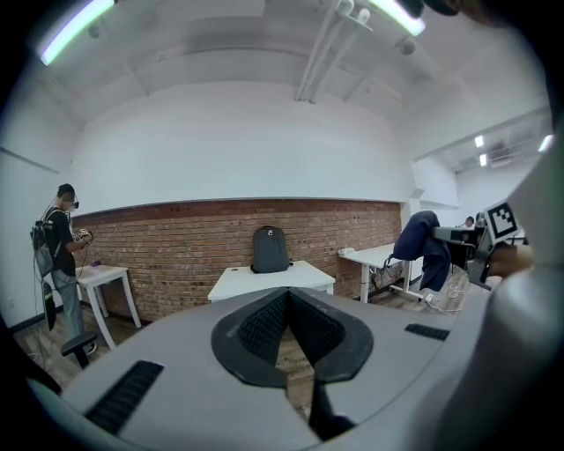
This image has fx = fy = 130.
Q: Would point column 293, row 164 be farther from the viewpoint than point column 405, row 210? (Y/N)
A: N
Q: How far does point column 376, row 194 lie from the point of view of this shot? Measure in meters.
A: 1.48
Q: Out of point column 181, row 182 and point column 314, row 255, which one is the farther away?
A: point column 314, row 255
Q: what is distance of point column 307, row 330 to the camera
Measure in meters.
A: 0.08
Q: Is point column 224, row 191 less than 2 m out from the lens? (Y/N)
A: Y
Q: Report the point-to-point distance between point column 293, row 164 and point column 181, row 182. Measure in meters.
A: 1.08
